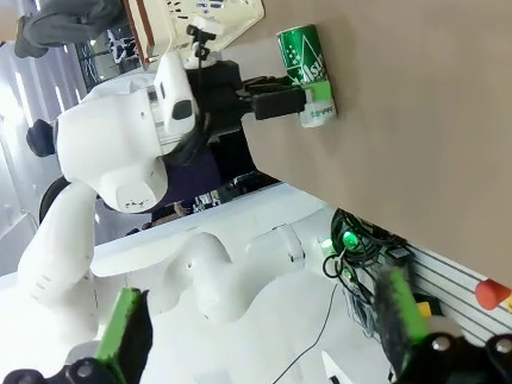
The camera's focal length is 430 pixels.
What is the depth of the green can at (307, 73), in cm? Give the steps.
True size ≈ 13.3 cm
Opposite edges: (295, 27), (321, 123)
Size in the image = √((321 - 295)² + (123 - 27)²) = 99 px
Depth = focal length · true size / size in the image = 430 · 13.3 / 99 = 57.8 cm
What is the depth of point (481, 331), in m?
0.599
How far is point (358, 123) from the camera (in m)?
0.524
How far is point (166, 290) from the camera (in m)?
0.928
